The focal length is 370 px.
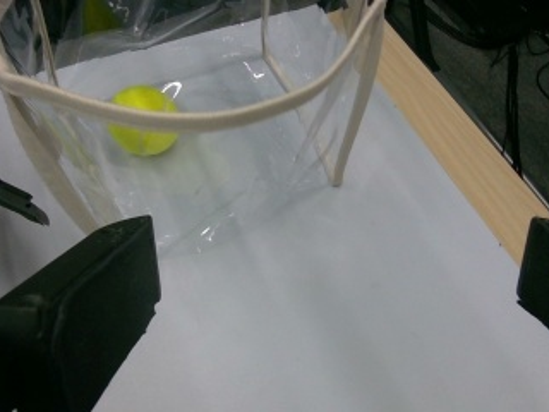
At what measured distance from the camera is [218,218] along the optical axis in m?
0.370

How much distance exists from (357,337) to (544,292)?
26.4cm

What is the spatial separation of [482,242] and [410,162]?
0.374 feet

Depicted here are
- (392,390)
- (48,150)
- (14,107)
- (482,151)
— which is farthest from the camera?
(482,151)

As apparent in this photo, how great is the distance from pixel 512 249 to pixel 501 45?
1414 mm

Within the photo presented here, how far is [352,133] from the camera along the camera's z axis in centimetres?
31.4

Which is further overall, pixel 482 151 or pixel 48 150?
pixel 482 151

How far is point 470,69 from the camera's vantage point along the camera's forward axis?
136.8 centimetres

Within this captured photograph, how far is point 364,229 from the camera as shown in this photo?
36.8 centimetres

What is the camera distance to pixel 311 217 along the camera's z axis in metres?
0.374

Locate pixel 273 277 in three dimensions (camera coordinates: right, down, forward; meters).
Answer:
(0.000, 0.066, 0.346)

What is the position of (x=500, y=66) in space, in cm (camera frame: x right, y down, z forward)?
(88.4, -54.9, 138.2)

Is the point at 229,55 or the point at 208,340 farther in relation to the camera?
the point at 229,55

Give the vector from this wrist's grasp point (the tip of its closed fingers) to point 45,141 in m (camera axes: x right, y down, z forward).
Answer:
(-0.132, -0.038, 0.084)

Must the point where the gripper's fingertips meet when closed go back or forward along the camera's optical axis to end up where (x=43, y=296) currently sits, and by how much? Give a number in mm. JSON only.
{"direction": "back", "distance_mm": 53}

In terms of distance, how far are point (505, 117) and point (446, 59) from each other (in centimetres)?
32.2

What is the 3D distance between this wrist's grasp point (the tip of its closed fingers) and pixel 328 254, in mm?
251

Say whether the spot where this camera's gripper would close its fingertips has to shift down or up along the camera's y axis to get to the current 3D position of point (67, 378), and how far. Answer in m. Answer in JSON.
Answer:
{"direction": "down", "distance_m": 0.020}

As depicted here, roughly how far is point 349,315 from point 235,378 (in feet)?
0.361

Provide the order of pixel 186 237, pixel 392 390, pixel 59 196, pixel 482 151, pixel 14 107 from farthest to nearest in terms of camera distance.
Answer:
pixel 482 151 → pixel 186 237 → pixel 392 390 → pixel 59 196 → pixel 14 107

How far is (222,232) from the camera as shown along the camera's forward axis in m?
0.364

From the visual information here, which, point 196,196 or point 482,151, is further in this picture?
point 482,151

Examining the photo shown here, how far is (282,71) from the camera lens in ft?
1.502

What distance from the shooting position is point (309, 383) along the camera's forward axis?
1.006 ft

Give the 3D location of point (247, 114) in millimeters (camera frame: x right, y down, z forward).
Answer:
(-11, -40, 164)

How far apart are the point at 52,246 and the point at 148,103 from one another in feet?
0.513

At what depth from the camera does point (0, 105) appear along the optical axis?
1.385ft
